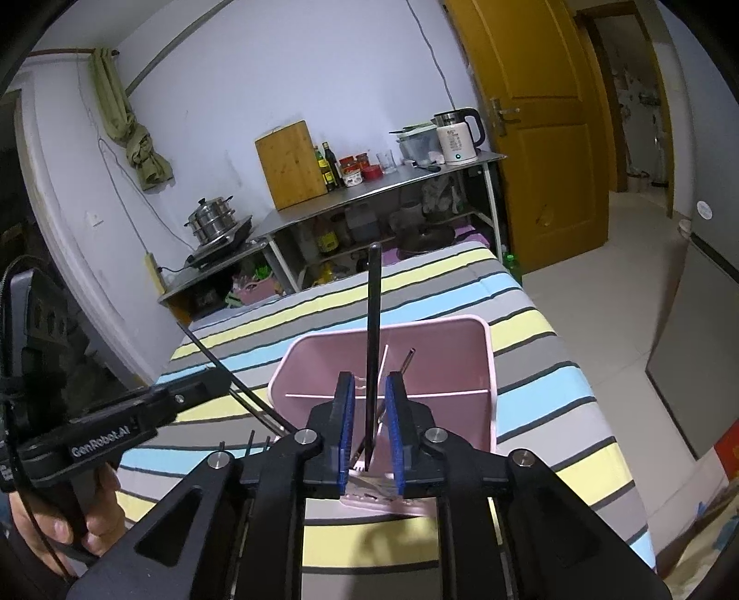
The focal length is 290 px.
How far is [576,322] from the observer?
1.08m

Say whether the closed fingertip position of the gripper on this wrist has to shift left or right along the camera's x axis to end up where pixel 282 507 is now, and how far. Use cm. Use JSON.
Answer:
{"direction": "left", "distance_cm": 2.0}

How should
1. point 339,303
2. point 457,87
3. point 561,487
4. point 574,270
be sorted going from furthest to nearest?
point 574,270, point 457,87, point 339,303, point 561,487

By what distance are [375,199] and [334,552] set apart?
1524 millimetres

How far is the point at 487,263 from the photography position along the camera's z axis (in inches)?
18.13

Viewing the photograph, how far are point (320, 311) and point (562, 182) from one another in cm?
148.5

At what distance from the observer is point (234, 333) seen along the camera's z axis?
22.58 inches

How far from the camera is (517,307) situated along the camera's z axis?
353 mm

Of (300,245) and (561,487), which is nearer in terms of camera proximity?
(561,487)

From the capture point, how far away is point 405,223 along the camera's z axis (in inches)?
57.93

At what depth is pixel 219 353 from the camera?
0.53 metres

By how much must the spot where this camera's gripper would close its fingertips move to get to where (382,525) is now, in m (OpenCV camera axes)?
(0.013, 0.157, 0.072)

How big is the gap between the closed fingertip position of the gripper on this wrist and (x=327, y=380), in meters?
0.12

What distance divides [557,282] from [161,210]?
239.5 centimetres

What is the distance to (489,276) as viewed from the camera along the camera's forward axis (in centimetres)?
43.0

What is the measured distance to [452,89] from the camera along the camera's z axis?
46.63 inches

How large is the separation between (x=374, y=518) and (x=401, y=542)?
0.04m

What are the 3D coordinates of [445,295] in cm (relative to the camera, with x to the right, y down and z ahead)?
(12.4, -2.2, 43.6)

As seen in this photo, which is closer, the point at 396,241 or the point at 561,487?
the point at 561,487

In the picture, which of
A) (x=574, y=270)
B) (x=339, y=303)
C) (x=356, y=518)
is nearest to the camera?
(x=356, y=518)

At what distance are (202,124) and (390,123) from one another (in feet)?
3.57

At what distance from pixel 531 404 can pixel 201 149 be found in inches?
73.20

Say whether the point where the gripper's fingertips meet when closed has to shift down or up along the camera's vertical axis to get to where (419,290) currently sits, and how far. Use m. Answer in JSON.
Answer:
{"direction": "up", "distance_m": 0.068}

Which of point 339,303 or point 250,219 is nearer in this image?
point 339,303

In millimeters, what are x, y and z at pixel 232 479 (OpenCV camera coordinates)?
(-37, 47, 62)

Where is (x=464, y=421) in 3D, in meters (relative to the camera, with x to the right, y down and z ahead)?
(0.065, 0.074, 0.170)

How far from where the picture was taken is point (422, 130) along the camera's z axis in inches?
44.12
